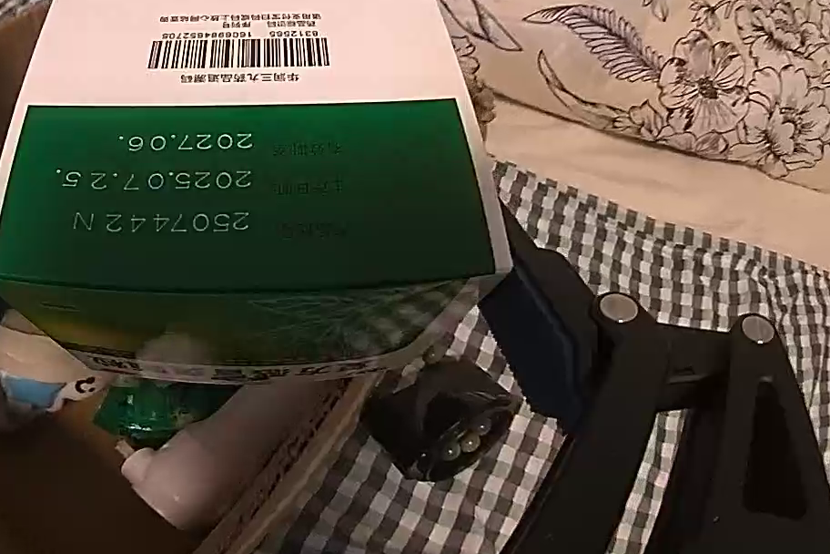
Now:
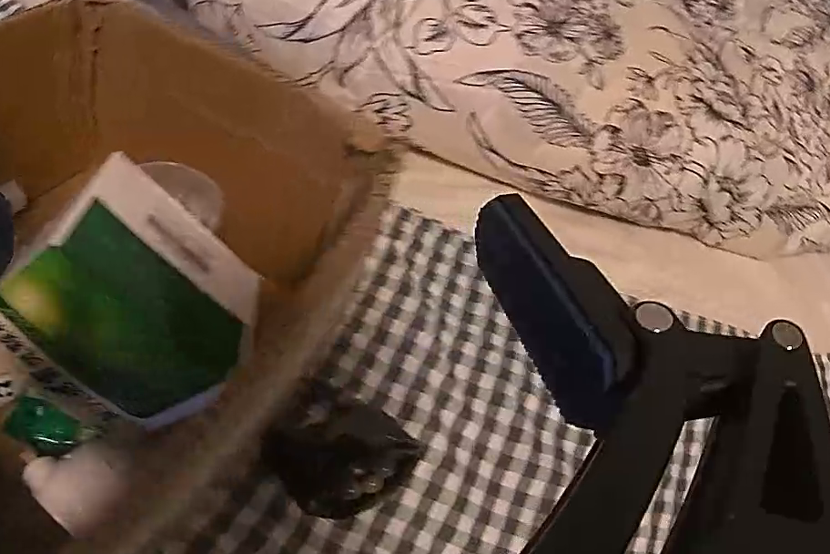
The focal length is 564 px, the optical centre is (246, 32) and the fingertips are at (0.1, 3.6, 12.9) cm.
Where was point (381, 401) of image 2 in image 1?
[474, 355]
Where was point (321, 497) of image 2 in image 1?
[421, 459]
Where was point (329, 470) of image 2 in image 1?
[428, 430]
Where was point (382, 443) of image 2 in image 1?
[477, 400]
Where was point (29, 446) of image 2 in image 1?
[124, 437]
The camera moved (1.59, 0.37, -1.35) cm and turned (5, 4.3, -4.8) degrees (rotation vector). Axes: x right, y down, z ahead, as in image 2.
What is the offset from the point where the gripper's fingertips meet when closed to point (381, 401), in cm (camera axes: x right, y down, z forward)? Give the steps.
Same point in image 1: (474, 355)
Lens distortion: too large to triangulate
Estimated depth ≈ 27.9 cm
Right of the camera ≈ 8.1 cm
Down from the camera ≈ 22.2 cm
Offset = (right, down, depth) - fingertips = (8.1, 22.2, 27.9) - (0.1, 3.6, 12.9) = (8.0, 18.6, 15.0) cm
Between the fingers? no
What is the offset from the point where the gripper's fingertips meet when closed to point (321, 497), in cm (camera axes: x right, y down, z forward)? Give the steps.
Same point in image 1: (421, 459)
Lens distortion: too large to triangulate
Estimated depth ≈ 21.0 cm
Right of the camera ≈ 3.8 cm
Down from the camera ≈ 23.4 cm
Offset = (right, down, depth) - fingertips = (3.8, 23.4, 21.0) - (0.1, 3.6, 12.9) = (3.7, 19.8, 8.1) cm
Between the fingers? no
